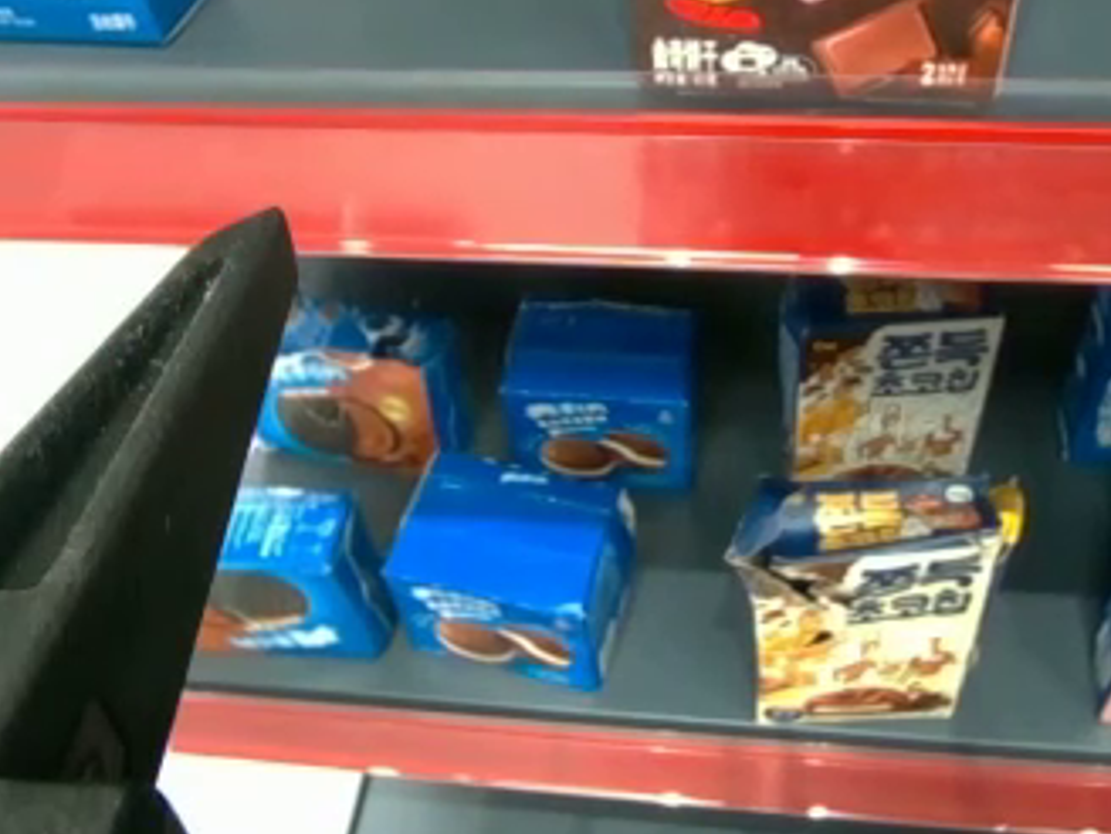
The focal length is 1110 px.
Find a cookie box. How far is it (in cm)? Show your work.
Position in the image: (513, 557)
Edge pixels: (397, 538), (624, 593)
Size in the image = √((624 - 397)² + (593 - 538)²) = 234 px
Real size ≈ 11.8 cm
Distance from the camera = focal length × real size / size in the image = 1110 × 11.8 / 234 = 56.0 cm
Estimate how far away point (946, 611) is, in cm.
49.5
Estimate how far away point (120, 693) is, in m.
0.084
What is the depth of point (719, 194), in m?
0.285
